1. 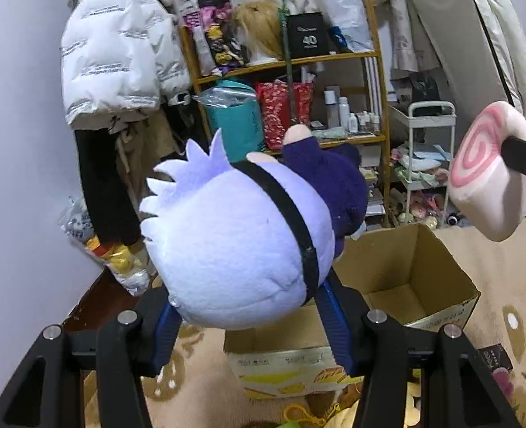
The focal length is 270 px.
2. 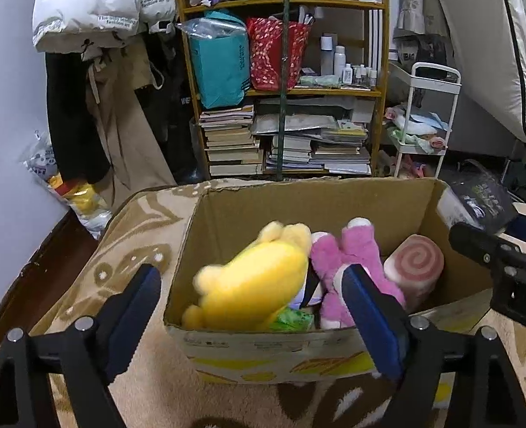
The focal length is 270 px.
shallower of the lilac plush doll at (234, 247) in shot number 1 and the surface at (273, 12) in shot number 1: lilac plush doll at (234, 247) in shot number 1
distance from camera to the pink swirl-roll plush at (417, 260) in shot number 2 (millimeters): 221
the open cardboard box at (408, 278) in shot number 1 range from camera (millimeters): 345
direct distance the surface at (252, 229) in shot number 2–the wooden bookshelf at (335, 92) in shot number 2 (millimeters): 753
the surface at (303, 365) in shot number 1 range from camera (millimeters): 214
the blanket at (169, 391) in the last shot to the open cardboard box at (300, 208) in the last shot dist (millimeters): 215
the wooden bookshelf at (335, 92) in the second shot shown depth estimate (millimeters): 829
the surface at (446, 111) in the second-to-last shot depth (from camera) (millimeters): 711
